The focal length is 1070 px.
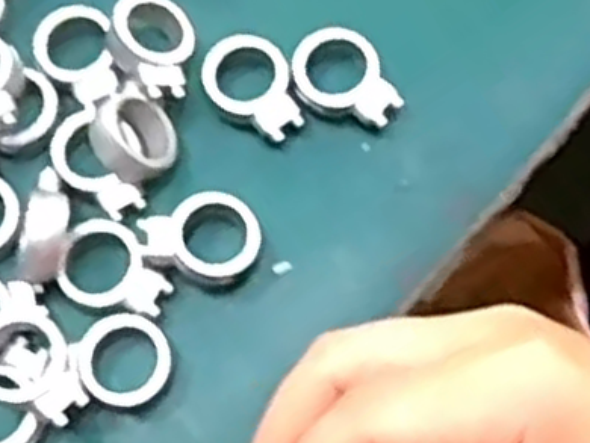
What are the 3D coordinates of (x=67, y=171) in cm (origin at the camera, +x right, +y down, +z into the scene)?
(-6.8, -1.5, 31.7)

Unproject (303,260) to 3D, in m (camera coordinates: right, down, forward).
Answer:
(0.002, 0.012, 0.319)

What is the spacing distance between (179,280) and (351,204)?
0.057 metres

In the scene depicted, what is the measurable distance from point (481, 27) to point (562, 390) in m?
0.147

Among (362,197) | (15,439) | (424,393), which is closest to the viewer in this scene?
(424,393)

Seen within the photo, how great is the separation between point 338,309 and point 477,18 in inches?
4.16

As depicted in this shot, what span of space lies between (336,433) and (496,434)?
3.6cm

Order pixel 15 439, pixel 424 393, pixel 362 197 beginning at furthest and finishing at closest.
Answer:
pixel 362 197 → pixel 15 439 → pixel 424 393

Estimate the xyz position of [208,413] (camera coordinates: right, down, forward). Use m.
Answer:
(-0.025, 0.055, 0.306)

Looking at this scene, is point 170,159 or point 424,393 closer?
point 424,393

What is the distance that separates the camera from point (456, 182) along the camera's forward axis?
326 millimetres

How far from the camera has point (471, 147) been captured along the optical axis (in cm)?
32.8

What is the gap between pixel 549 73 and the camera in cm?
33.8

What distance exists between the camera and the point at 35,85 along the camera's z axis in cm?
32.4

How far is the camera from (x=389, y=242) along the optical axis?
12.66 inches

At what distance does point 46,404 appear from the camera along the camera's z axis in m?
0.289

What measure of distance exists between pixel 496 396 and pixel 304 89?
0.416 ft

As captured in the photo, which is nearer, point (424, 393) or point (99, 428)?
point (424, 393)

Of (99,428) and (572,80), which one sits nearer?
(99,428)

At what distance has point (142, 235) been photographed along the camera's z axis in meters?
0.308

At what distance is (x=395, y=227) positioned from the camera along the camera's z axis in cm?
32.3

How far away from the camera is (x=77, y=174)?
31.7cm

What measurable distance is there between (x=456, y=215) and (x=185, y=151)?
0.276ft
